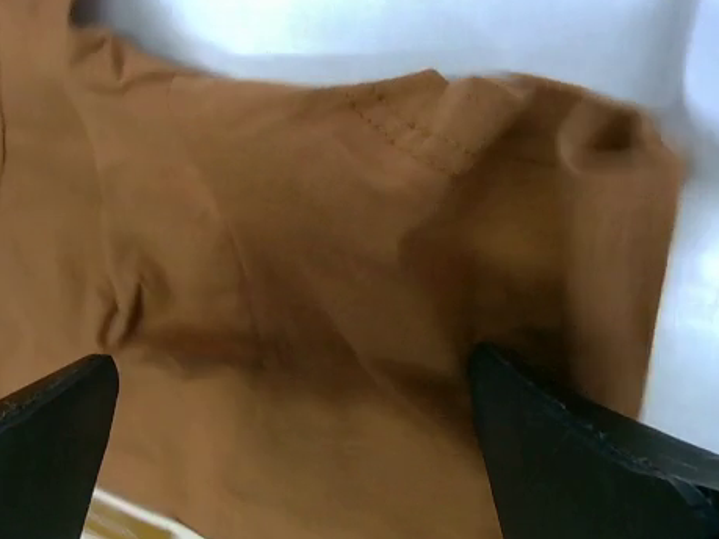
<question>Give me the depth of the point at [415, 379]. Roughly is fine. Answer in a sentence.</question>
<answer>From where the picture was taken, the point at [415, 379] is about 15 centimeters away.</answer>
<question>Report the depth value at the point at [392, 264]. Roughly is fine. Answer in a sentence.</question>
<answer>From the lens, the point at [392, 264] is about 14 centimeters away.</answer>
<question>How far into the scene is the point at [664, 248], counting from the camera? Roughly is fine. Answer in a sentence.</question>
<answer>The distance between the lens and the point at [664, 248] is 12 centimeters.</answer>
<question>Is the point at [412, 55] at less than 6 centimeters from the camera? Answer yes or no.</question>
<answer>No</answer>
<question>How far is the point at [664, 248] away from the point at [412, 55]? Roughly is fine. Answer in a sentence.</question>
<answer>The estimated distance from the point at [412, 55] to the point at [664, 248] is 6 centimeters.</answer>
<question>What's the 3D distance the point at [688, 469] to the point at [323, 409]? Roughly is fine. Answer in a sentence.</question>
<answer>The 3D distance between the point at [688, 469] and the point at [323, 409] comes to 10 centimeters.</answer>
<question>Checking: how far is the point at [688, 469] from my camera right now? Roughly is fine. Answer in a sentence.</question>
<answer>The point at [688, 469] is at a depth of 8 centimeters.</answer>
